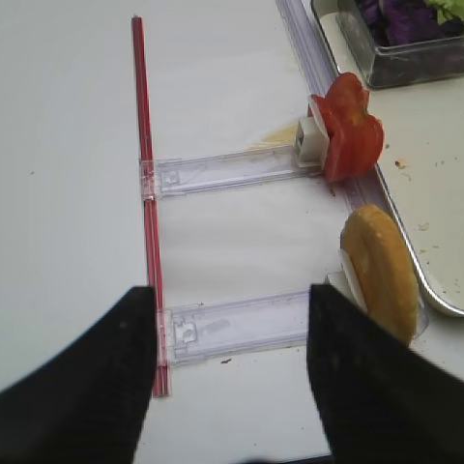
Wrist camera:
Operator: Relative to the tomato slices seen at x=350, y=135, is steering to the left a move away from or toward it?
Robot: away from
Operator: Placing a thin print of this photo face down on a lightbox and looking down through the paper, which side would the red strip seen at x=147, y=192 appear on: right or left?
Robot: right
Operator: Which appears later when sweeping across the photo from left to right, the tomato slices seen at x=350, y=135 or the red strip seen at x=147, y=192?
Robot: the tomato slices
